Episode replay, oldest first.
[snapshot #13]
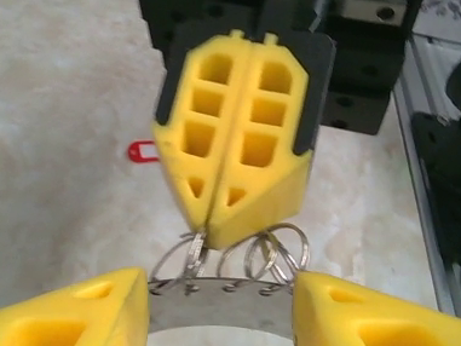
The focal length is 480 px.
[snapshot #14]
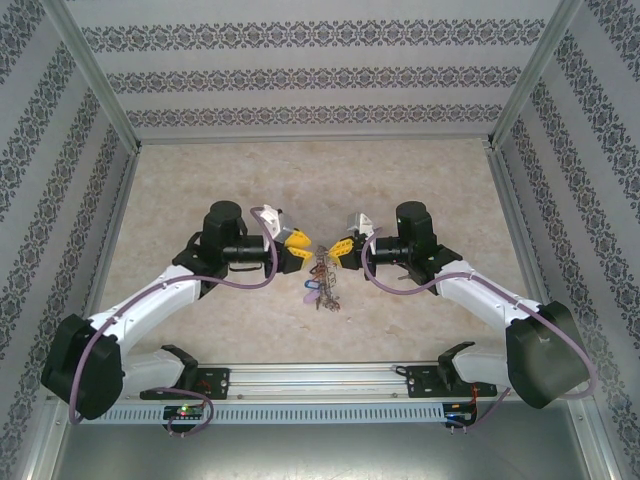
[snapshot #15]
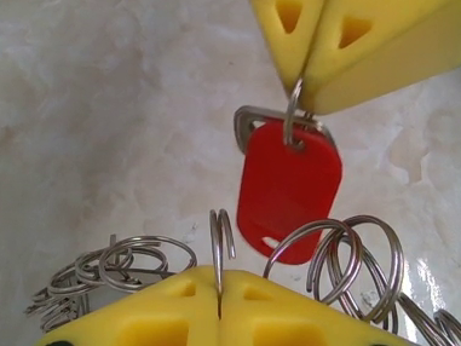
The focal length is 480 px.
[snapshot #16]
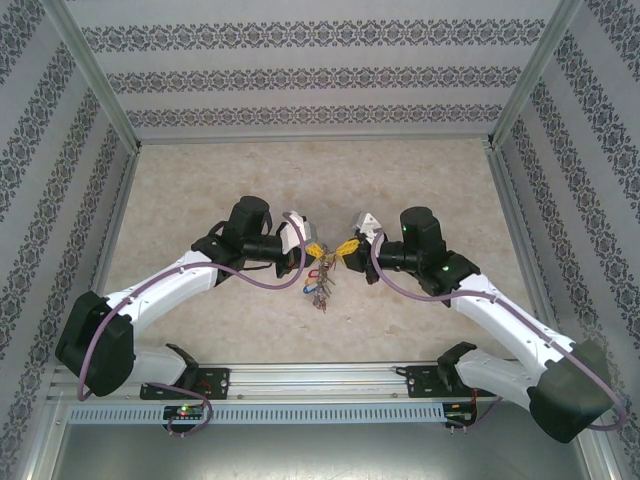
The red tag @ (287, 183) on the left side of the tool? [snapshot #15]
no
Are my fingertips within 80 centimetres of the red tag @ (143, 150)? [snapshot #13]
yes
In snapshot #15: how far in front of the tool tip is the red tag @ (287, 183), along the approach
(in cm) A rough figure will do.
2
